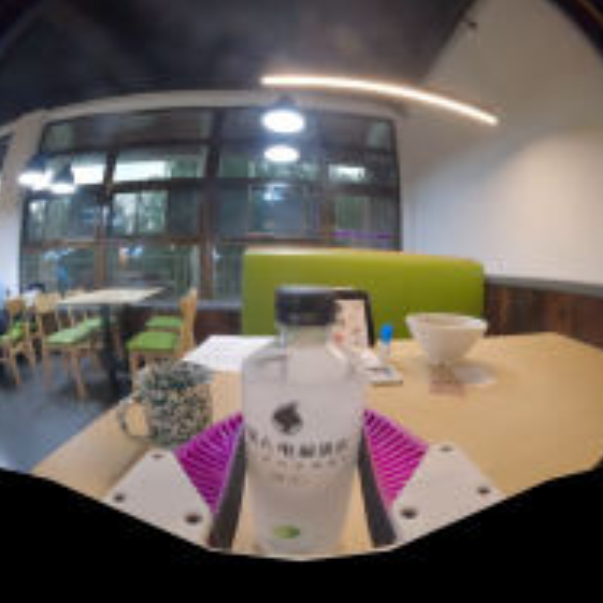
Operator: What's the camera's distance to the green sofa at pixel (407,285)?
Robot: 141 cm
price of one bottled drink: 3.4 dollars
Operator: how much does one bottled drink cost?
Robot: one bottled drink costs 3.4 dollars.
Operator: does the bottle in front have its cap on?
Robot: yes, the bottle has a black cap on it.
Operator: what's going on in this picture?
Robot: a gripper with purple ribbed fingers is around a clear bottle on a table, with a speckled mug, a white bowl and a green padded seat nearby.
Operator: Identify whichever of pixel (214,207) and pixel (533,243) lies farther from the camera.
Robot: Pixel (214,207)
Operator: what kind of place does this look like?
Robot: it looks like a casual restaurant or cafe with wooden tables and big windows.
